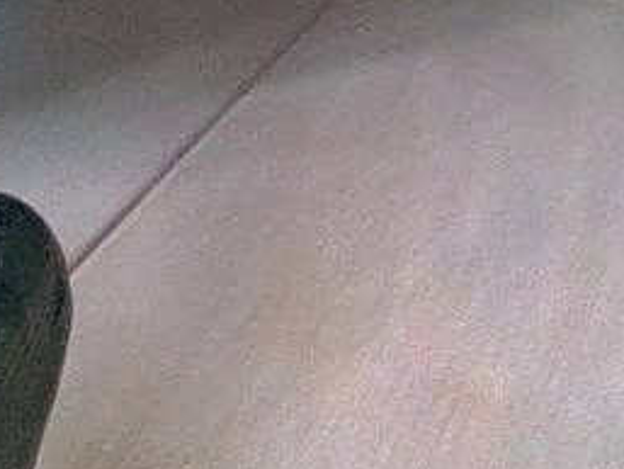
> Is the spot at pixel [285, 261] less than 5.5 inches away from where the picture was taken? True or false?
False
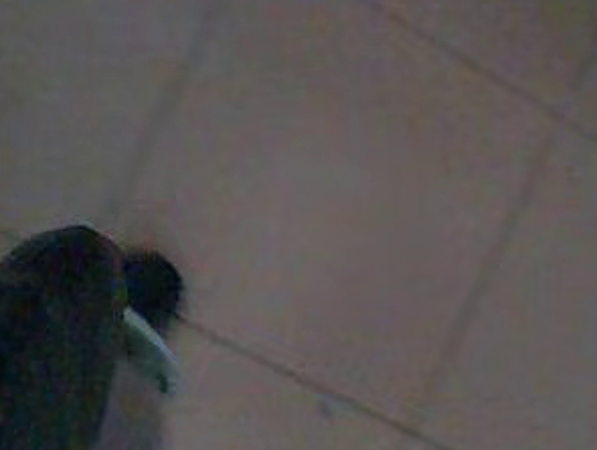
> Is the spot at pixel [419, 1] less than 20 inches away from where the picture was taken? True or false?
False
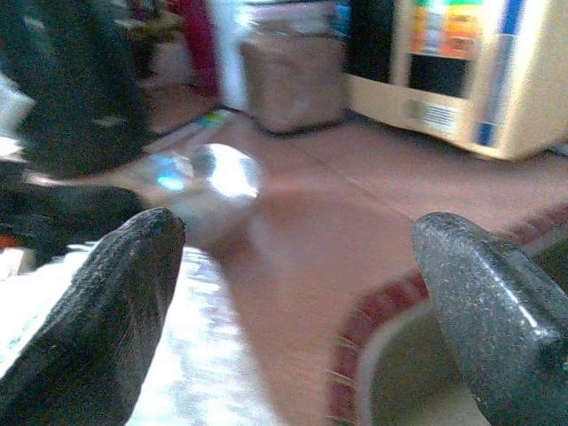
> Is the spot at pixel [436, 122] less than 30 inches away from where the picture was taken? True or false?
True
